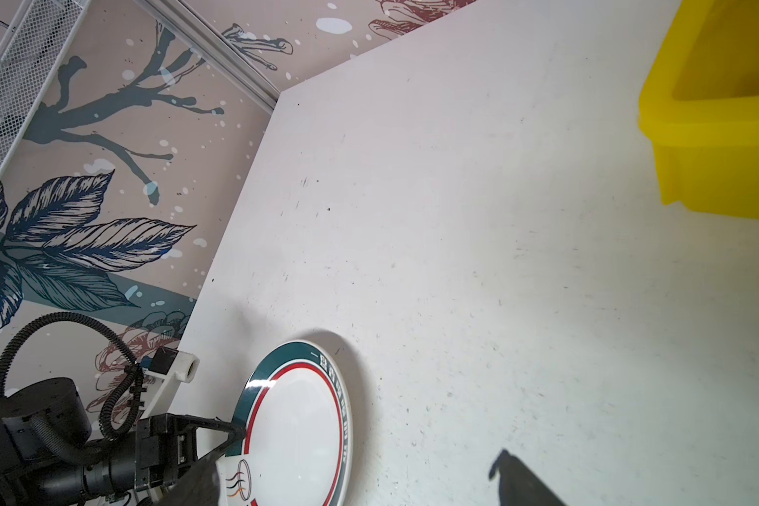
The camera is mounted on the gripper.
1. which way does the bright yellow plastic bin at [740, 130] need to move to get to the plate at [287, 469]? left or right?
Left
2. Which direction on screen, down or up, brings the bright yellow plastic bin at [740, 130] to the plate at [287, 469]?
Down
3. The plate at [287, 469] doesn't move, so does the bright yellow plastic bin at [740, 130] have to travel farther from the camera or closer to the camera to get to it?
Farther
